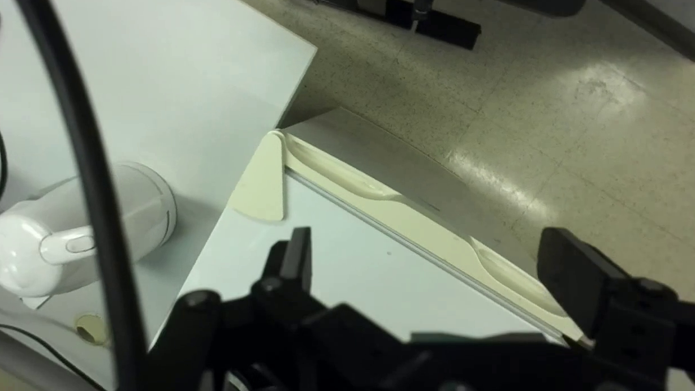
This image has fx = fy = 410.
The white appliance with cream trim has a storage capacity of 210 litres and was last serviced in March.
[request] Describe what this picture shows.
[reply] A black gripper is seen from above over a white appliance with cream trim, beside a white surface holding a white kettle, with a speckled tiled floor beyond.
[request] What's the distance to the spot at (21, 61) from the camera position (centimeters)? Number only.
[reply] 74.2
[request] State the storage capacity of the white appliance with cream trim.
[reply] Its storage capacity is 210 litres.
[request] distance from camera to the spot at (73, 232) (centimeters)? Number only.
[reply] 52.4
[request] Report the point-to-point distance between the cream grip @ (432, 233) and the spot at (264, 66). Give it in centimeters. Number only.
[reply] 38.0
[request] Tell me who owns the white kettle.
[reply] I can't tell who owns the kettle from the photo.
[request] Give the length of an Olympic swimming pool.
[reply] 50 metres
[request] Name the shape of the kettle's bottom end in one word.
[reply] Round
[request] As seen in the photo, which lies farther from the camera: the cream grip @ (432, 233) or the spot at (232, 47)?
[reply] spot at (232, 47)
